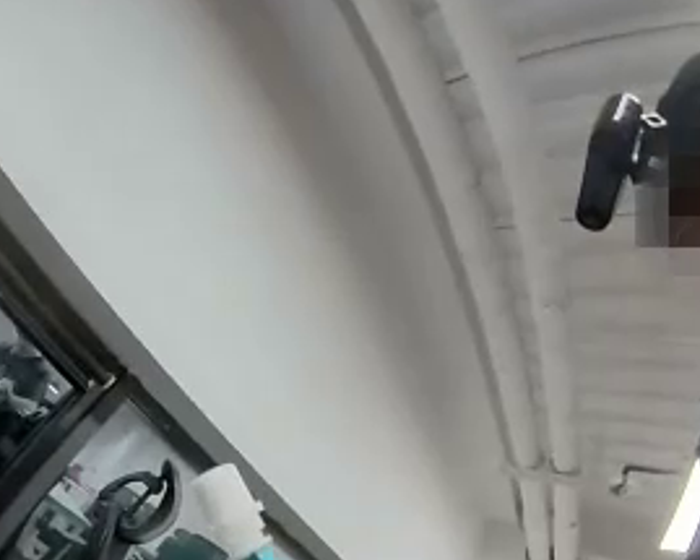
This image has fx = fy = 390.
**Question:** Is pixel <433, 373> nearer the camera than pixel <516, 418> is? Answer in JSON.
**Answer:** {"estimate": false}

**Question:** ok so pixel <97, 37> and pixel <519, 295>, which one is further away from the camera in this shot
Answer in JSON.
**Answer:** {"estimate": "pixel <519, 295>"}

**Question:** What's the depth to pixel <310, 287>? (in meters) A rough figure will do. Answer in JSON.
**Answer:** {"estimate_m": 1.5}

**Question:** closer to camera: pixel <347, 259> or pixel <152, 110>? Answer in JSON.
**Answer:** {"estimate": "pixel <152, 110>"}

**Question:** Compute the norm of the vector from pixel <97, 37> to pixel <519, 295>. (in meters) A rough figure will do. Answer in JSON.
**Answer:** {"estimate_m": 1.7}

